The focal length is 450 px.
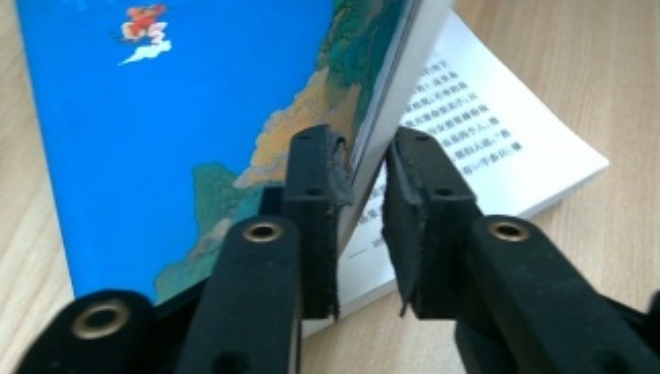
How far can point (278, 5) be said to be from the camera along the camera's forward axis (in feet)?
0.71

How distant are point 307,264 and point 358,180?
2.9 centimetres

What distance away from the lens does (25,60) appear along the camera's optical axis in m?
0.21

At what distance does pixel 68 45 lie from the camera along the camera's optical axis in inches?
8.11

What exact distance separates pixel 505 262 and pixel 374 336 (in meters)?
0.09

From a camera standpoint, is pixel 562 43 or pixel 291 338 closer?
pixel 291 338

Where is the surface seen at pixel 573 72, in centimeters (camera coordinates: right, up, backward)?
(11.6, 5.5, -20.9)

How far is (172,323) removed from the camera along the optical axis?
68 mm

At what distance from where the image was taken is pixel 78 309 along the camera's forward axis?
0.202 feet

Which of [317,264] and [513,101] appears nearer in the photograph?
[317,264]

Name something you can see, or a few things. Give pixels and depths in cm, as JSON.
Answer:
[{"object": "blue cover", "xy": [205, 54], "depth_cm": 20.4}]

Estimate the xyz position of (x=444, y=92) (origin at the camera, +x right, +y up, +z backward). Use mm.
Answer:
(43, 36, -167)

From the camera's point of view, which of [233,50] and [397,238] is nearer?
[397,238]

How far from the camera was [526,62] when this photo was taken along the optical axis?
21.2 cm

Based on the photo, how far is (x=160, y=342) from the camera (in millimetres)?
65

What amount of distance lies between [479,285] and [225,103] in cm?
14.8

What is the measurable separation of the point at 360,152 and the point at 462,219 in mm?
32

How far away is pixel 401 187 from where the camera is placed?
8.8 cm
